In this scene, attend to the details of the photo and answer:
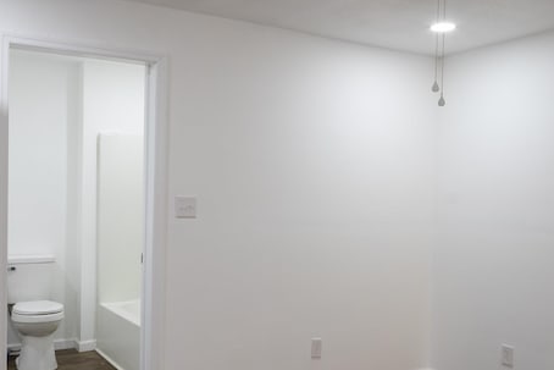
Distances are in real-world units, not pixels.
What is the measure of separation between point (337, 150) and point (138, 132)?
1.96 metres

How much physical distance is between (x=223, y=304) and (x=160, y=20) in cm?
169

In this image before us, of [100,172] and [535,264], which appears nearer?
[535,264]

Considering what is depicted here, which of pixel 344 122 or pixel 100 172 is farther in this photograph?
pixel 100 172

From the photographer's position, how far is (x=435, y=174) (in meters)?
4.63

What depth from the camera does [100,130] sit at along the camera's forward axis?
16.9 ft

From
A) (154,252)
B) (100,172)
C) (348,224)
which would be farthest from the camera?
(100,172)

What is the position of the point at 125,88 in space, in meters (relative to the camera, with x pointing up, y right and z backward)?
(0.82, -1.29, -5.26)

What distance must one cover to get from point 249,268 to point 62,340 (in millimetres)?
2255

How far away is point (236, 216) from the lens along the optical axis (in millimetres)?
3759

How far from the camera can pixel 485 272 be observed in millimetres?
4205

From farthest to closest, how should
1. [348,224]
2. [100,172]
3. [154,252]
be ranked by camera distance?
[100,172] > [348,224] > [154,252]

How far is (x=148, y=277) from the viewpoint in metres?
3.51

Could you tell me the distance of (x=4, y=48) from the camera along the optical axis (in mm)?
3055

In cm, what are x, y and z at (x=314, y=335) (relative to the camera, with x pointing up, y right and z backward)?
(-98, 24, -406)

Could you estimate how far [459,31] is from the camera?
3.90 metres

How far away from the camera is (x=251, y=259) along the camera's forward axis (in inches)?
150

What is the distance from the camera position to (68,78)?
206 inches

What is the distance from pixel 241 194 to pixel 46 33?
1.41 meters

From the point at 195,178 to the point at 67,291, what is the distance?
225 cm

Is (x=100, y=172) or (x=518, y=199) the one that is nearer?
(x=518, y=199)

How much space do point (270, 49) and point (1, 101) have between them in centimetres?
163

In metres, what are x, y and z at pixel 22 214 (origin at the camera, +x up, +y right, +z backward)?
(-0.24, -2.10, -5.04)
